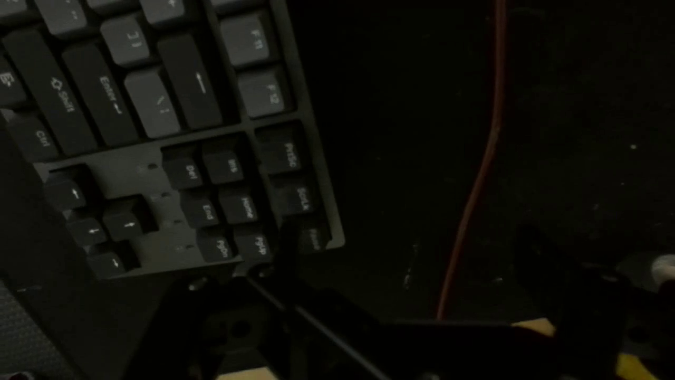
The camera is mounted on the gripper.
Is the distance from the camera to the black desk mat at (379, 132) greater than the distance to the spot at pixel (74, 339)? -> no
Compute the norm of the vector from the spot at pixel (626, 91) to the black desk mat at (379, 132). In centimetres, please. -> 10.6 centimetres
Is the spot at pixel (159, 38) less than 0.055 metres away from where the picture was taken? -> no
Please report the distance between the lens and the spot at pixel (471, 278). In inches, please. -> 8.3 inches
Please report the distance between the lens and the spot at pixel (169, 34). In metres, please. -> 0.129 metres
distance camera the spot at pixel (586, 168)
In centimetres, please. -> 18.1 centimetres
